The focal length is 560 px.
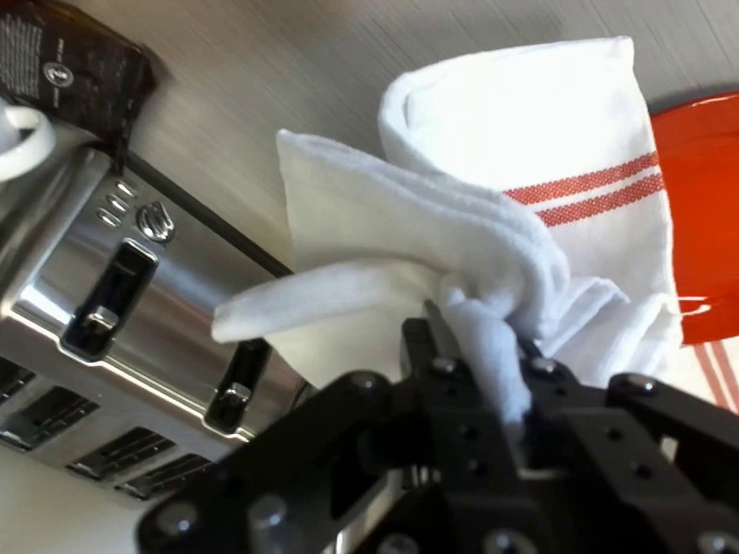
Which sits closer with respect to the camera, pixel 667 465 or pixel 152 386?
pixel 667 465

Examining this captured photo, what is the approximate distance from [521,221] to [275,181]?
34.4 cm

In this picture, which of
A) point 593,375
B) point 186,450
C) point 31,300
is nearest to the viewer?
point 593,375

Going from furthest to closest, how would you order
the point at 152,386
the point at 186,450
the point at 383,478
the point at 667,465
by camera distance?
the point at 186,450
the point at 152,386
the point at 383,478
the point at 667,465

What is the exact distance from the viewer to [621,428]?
101 mm

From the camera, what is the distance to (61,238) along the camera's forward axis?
39.3 centimetres

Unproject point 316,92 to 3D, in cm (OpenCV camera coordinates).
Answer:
(-3.8, -13.4, 40.9)

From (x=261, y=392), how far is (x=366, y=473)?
37.2 centimetres

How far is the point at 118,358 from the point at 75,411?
0.281ft

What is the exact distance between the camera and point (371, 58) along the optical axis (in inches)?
15.19

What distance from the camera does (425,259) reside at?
0.565 feet

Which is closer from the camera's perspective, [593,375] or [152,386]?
[593,375]

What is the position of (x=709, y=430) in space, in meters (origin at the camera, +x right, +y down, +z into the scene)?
(0.064, 0.029, 0.108)

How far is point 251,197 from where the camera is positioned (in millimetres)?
487

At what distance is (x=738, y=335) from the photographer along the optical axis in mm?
509

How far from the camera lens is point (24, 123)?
40.4 centimetres

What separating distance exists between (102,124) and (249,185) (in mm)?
121

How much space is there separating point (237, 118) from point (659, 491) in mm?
405

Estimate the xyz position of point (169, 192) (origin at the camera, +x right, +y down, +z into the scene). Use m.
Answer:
(-0.172, -0.073, 0.481)

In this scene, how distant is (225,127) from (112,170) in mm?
92

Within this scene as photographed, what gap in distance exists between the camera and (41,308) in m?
0.38

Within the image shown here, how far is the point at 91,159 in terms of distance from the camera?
42.1cm

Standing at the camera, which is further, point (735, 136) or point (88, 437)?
point (88, 437)
